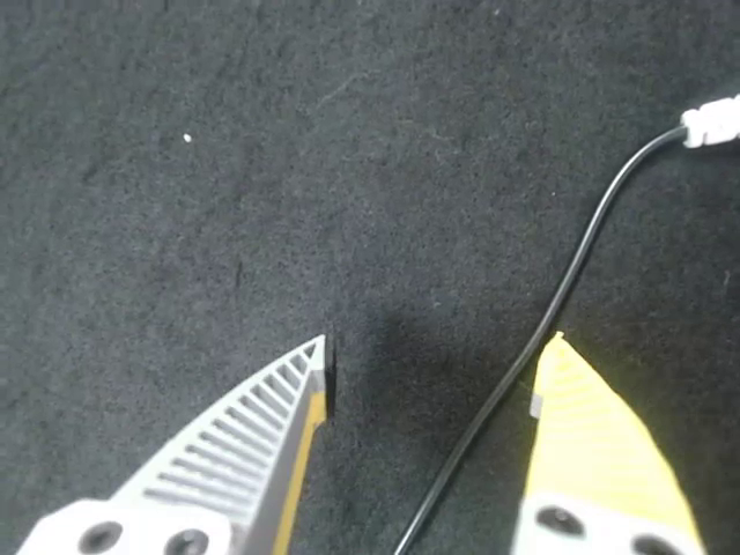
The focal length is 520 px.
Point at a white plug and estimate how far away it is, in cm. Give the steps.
Location: (710, 121)
Edge pixels: (708, 103), (716, 144)
Size in the image = √((716 - 708)² + (144 - 103)²) = 42 px
Real size ≈ 1.0 cm
Distance from the camera = focal length · real size / size in the image = 520 · 1.0 / 42 = 12.4 cm
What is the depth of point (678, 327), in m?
0.133
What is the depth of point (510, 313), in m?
0.138
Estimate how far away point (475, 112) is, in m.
0.138
